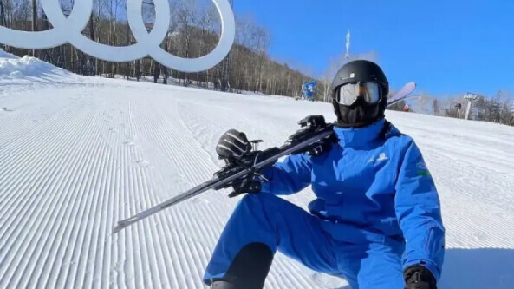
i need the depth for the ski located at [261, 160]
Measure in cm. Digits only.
168.8
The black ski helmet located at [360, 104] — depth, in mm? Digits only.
1660
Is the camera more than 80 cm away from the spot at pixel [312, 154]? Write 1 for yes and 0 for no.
1
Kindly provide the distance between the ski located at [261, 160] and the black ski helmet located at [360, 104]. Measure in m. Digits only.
0.412
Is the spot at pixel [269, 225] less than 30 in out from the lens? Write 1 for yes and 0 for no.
0
